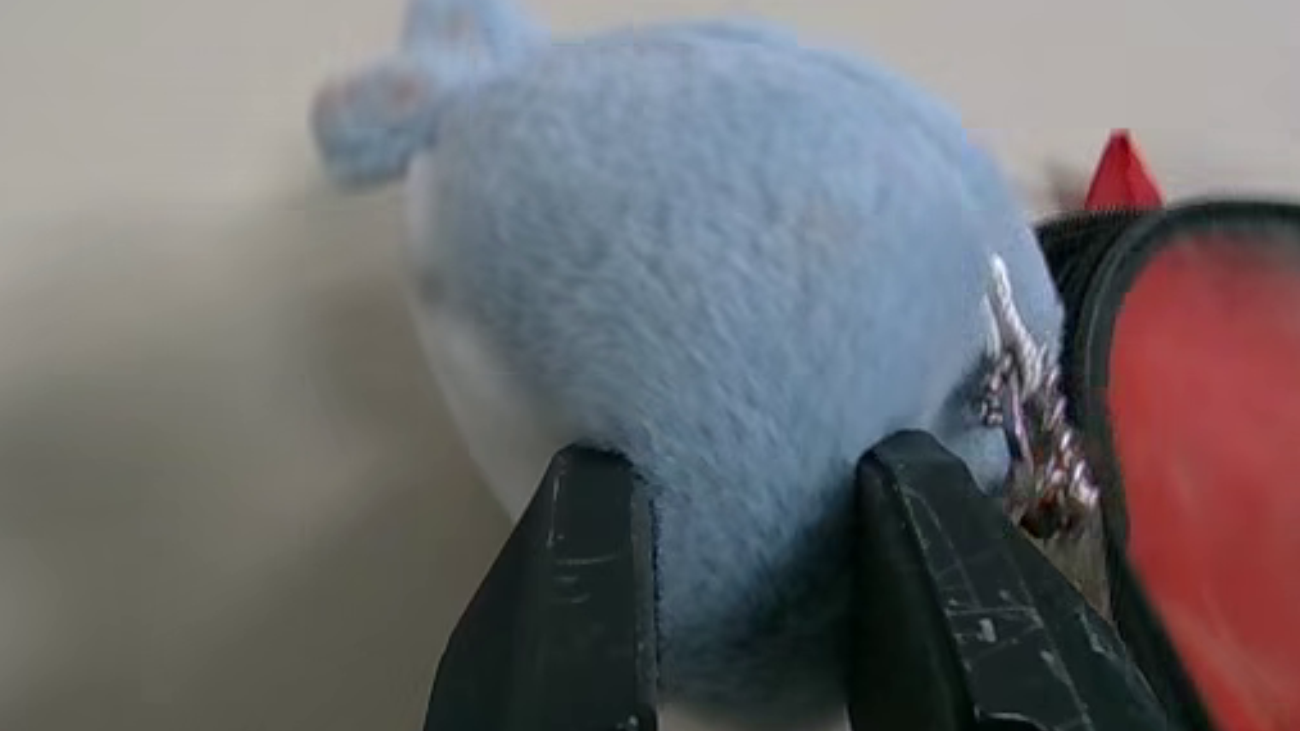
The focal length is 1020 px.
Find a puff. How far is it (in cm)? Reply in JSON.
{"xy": [714, 337], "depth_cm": 8.6}
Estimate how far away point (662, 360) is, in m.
0.086
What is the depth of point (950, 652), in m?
0.065
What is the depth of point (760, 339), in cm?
8.6
